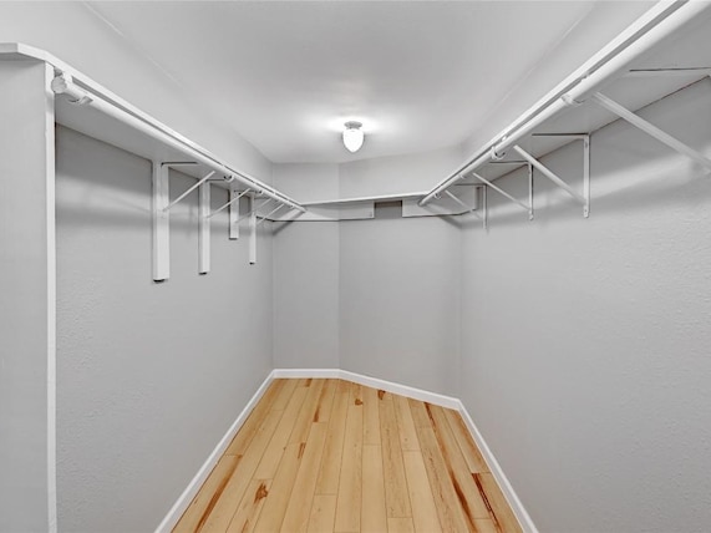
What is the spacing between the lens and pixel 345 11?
4.16 feet

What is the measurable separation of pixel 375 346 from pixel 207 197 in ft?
6.69

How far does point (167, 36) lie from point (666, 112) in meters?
1.62

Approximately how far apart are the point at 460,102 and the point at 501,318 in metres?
1.21

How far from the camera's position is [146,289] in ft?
5.21

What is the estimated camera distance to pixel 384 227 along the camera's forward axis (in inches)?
135

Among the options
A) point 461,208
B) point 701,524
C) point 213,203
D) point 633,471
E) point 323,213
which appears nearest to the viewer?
point 701,524

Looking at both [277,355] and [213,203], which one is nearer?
[213,203]

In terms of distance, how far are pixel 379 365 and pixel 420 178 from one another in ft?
5.57

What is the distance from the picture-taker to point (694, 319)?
0.89 meters

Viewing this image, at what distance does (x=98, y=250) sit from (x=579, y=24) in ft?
5.94

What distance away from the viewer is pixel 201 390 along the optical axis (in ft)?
6.91

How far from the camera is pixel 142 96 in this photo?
153 centimetres

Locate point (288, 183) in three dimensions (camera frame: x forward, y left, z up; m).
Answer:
(3.65, 0.64, 0.79)

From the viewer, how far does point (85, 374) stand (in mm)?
1255

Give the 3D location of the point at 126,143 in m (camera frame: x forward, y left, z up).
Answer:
(1.35, 0.80, 0.43)

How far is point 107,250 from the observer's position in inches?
53.8

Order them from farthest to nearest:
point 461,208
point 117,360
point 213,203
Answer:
point 461,208 > point 213,203 > point 117,360

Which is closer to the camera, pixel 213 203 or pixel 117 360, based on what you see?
pixel 117 360

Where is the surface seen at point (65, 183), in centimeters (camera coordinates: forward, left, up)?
(118, 88, 25)

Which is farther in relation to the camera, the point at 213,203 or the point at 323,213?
the point at 323,213

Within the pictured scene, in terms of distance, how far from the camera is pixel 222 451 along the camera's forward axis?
240 centimetres

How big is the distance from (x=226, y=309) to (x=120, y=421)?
43.9 inches
